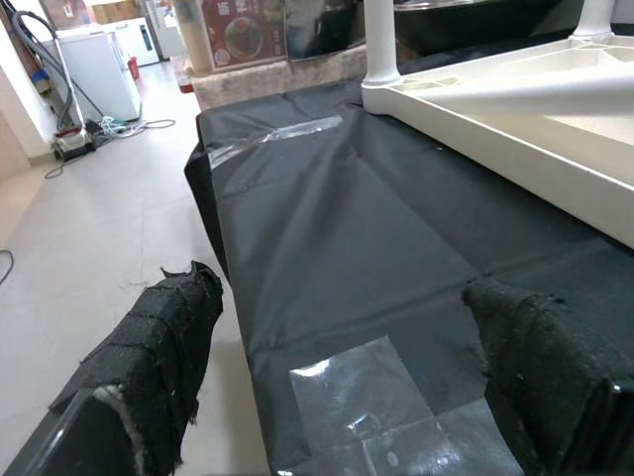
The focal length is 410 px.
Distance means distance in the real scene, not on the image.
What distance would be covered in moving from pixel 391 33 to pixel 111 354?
1.605 ft

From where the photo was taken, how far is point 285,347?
220 millimetres

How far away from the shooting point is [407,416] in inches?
6.96

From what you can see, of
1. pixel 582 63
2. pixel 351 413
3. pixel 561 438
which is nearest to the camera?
pixel 561 438

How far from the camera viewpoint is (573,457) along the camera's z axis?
6.5 cm

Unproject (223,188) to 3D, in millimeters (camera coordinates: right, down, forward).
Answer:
(-97, -48, 402)

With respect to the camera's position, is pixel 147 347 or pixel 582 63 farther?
pixel 582 63

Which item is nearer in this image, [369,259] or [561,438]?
[561,438]

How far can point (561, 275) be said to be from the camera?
234mm

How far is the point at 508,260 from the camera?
0.25 m

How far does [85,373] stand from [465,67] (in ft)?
1.89

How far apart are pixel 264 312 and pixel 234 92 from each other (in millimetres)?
791

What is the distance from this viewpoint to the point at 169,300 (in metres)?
0.08

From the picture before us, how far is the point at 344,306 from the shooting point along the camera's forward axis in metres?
0.24

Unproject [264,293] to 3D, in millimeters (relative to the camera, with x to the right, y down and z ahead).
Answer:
(-36, 35, 260)

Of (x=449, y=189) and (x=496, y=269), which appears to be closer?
(x=496, y=269)

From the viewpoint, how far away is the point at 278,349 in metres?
0.22

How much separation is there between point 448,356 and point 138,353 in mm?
166

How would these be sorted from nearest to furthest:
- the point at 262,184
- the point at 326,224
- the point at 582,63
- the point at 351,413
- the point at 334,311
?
the point at 351,413
the point at 334,311
the point at 326,224
the point at 262,184
the point at 582,63

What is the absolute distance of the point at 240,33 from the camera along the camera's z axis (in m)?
0.90

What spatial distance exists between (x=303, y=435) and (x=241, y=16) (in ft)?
3.04

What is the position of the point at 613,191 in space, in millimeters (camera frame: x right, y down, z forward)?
(177, -28, 245)

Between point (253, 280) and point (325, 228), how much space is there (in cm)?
7.2
